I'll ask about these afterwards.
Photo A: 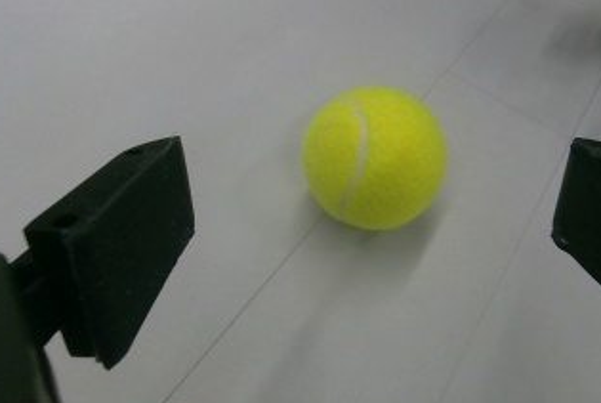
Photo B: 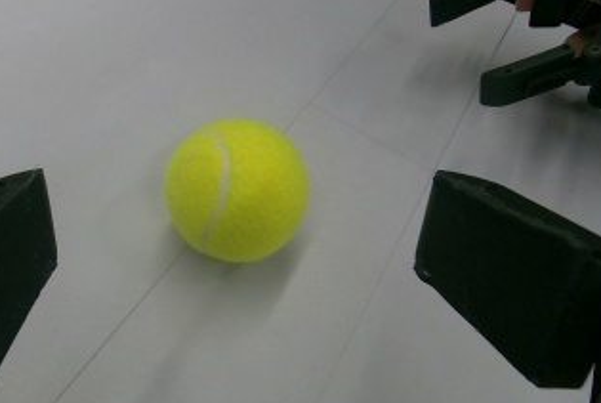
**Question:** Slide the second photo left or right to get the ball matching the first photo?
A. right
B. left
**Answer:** A.

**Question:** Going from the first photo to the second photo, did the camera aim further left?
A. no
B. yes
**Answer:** A.

